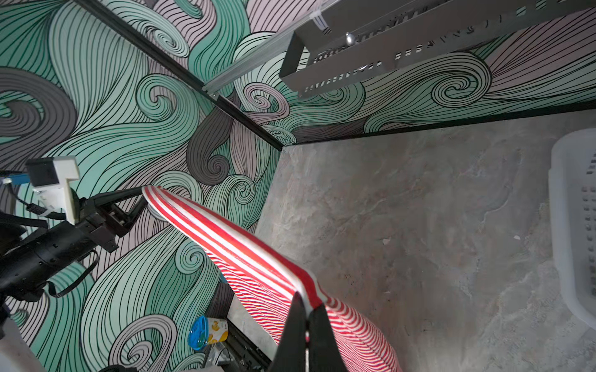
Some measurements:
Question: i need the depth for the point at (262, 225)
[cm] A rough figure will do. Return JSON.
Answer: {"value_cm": 88}

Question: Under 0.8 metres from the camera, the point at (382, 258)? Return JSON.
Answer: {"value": true}

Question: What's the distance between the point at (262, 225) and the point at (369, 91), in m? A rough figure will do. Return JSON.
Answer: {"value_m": 0.62}

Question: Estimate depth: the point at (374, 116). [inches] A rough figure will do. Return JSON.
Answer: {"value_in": 26}

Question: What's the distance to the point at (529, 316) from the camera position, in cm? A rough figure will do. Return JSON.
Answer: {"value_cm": 35}

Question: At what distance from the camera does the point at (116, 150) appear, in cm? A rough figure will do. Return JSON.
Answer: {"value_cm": 61}

